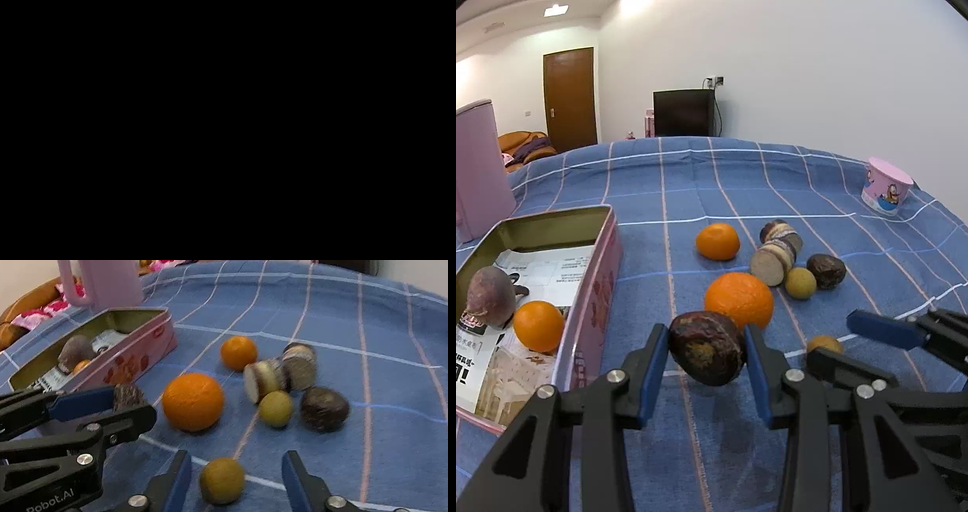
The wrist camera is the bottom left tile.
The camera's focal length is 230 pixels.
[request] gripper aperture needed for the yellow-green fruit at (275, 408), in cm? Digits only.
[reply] 2.7
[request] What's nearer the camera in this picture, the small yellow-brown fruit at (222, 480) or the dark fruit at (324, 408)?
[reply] small yellow-brown fruit
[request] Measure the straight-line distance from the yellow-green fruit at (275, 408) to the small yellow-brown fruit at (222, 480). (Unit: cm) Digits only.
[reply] 6.6
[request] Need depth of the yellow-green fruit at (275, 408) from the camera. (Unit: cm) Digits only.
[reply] 16.2
